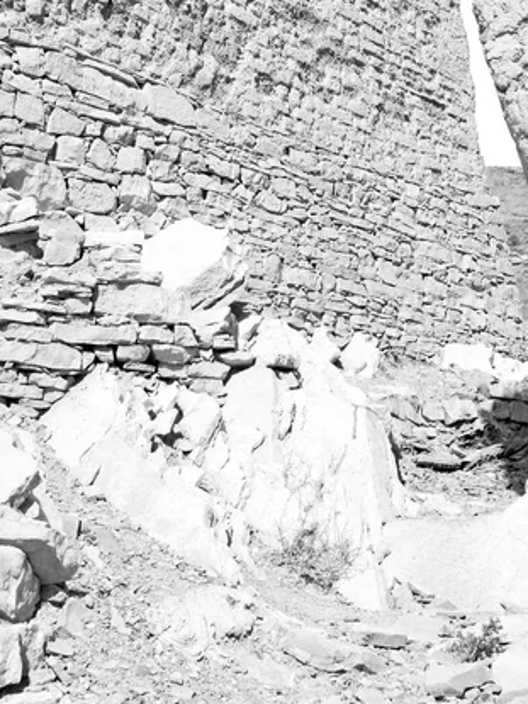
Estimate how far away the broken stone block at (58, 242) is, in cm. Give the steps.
Endpoints: (60, 212), (60, 267)
Actual size ≈ 36.0 cm
Apparent size = 267 − 212 = 55 px
Focal length ≈ 860 px
Distance = focal length × actual size ÷ apparent size = 860 × 36.0 ÷ 55 = 562.9 cm
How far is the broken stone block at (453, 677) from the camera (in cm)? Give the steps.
Endpoints: (423, 682), (492, 677)
Actual size ≈ 23.1 cm
Apparent size = √((492 − 423)² + (682 − 677)²) = 69 px
Distance = focal length × actual size ÷ apparent size = 860 × 23.1 ÷ 69 = 287.9 cm
